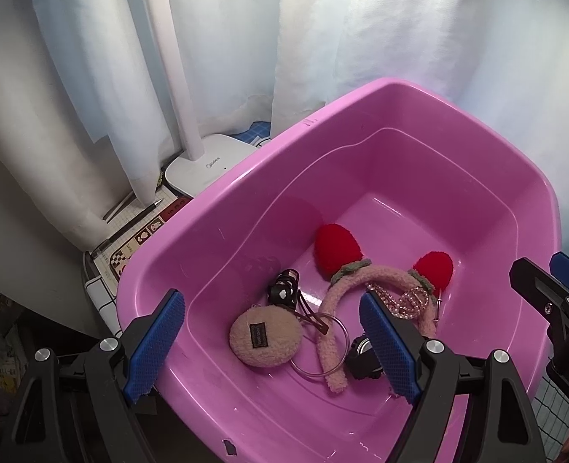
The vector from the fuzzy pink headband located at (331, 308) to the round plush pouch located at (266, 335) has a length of 7.9 centimetres.
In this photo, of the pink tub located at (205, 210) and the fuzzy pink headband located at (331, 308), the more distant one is the fuzzy pink headband.
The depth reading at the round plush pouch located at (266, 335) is 23.9 centimetres.
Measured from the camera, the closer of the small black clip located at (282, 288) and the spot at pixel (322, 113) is the spot at pixel (322, 113).
